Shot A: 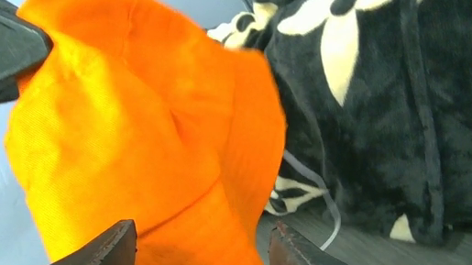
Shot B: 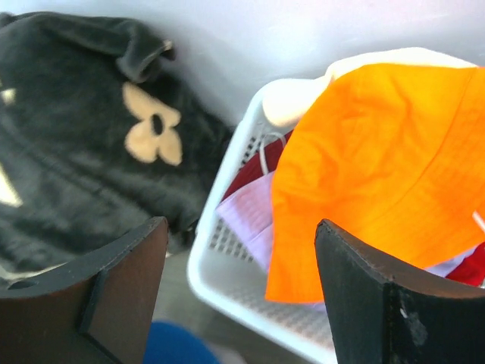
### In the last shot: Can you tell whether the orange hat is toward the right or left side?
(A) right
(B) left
(A) right

